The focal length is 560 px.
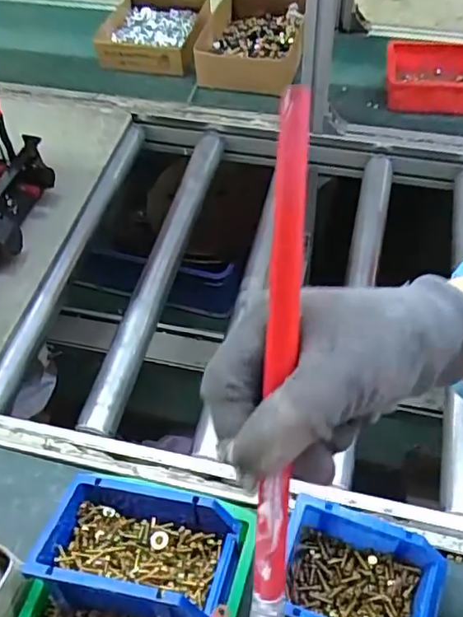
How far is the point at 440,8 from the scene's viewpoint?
114.8 cm

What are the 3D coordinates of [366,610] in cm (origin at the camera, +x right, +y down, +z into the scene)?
(12.5, 28.1, 50.4)

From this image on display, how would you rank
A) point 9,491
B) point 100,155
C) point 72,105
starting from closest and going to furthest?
point 9,491, point 100,155, point 72,105

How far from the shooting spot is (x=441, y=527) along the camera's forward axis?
1.904 ft

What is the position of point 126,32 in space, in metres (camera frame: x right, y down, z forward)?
(-0.193, -0.507, 1.071)

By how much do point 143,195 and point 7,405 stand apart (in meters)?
0.992

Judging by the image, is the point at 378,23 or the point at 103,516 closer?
the point at 103,516

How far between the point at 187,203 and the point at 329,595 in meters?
0.604

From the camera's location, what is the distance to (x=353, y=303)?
0.253 m

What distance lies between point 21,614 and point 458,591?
1.326ft

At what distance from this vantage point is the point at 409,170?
95.2 cm

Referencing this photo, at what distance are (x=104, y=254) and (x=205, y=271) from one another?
0.264 meters

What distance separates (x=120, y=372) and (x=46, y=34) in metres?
0.747

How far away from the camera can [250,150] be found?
99.7 centimetres

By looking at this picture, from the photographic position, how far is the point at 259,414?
22.6 centimetres

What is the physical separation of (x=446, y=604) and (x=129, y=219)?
1337mm

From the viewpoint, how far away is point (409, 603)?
0.504 metres

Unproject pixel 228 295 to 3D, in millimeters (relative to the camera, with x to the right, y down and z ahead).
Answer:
(-7, -34, 1521)

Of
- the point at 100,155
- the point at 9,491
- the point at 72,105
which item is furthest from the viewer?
the point at 72,105

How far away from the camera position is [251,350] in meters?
0.240

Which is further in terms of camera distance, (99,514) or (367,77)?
(367,77)

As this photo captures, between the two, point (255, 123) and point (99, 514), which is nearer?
point (99, 514)

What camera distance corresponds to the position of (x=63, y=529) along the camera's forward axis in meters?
0.500
